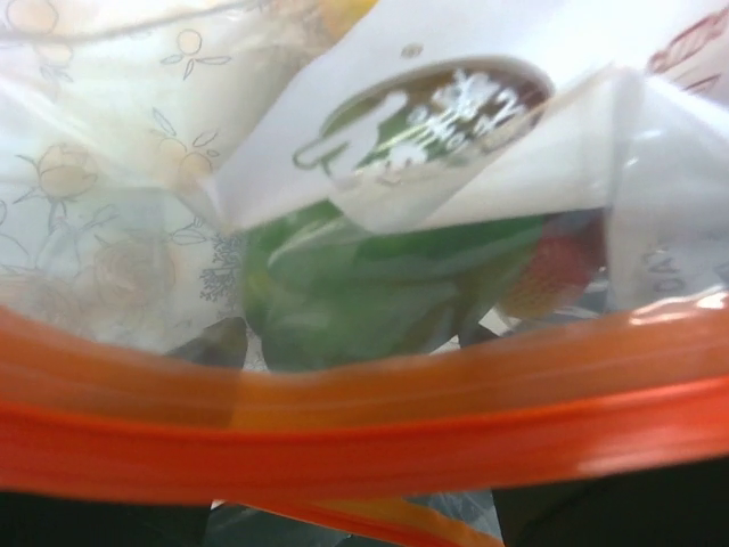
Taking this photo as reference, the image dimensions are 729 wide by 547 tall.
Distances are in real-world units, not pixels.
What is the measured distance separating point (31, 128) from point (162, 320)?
0.248 ft

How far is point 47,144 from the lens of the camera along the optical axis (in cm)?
13.9

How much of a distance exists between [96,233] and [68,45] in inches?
2.29

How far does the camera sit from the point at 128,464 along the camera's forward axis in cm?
7.5

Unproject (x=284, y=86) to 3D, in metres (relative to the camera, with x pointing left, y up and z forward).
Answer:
(0.026, 0.070, 0.162)

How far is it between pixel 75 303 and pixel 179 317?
35 mm

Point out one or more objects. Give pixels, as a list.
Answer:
- green pepper (376,296)
- zip strip (365,439)

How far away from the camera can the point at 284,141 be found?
16.1 centimetres

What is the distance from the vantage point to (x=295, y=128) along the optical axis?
16.1cm

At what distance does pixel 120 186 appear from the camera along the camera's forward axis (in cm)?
15.1

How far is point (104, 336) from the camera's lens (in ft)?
0.53

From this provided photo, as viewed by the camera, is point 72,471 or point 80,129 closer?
point 72,471

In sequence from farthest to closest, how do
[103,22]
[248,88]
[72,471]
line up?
[248,88] > [103,22] > [72,471]

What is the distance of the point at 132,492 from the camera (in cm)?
7.6

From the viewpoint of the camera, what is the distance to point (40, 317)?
0.499 feet

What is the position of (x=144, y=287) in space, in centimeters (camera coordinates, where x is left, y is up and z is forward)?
(7.8, -0.4, 16.3)

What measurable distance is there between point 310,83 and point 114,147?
2.77 inches

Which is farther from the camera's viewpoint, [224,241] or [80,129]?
[224,241]
